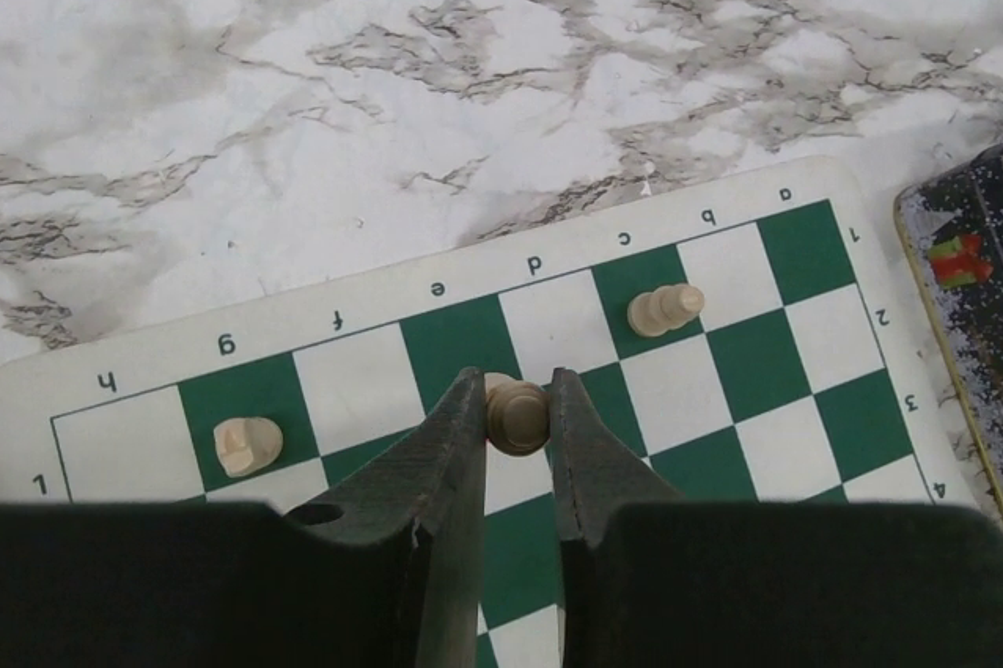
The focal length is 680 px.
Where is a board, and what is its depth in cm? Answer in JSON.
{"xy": [771, 404], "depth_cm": 26.8}
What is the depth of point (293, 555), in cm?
4.1
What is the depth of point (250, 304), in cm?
23.1
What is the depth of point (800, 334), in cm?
27.6
